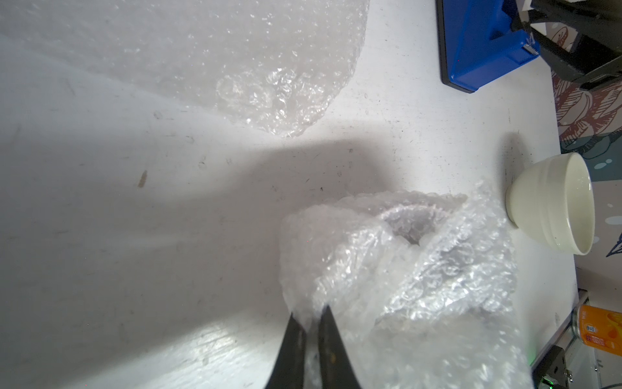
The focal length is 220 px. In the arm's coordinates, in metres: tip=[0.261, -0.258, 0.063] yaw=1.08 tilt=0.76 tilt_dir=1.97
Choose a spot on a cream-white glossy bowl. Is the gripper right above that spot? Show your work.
Cream-white glossy bowl: at (549, 196)
Spot straight below the gripper: (270, 283)
Gap right in the picture ≈ 0.311 m
Gap up in the picture ≈ 0.059 m
Picture right, in the arm's axes = (cos(yaw), sin(yaw)) = (cos(1.08), sin(1.08)) = (0.471, 0.882)
Picture up, in the arm's axes = (-sin(yaw), cos(yaw)) = (-0.882, 0.471)
Move = gap right × picture right + gap up × picture up = 0.311 × (0.471, 0.882) + 0.059 × (-0.882, 0.471) = (0.094, 0.302) m
Goal = tip + move = (0.261, -0.258) + (0.094, 0.302) = (0.355, 0.044) m
Distance to move = √(0.094² + 0.302²) = 0.316 m
Lined up (within 0.02 m)? 0.316 ≥ 0.02, so no
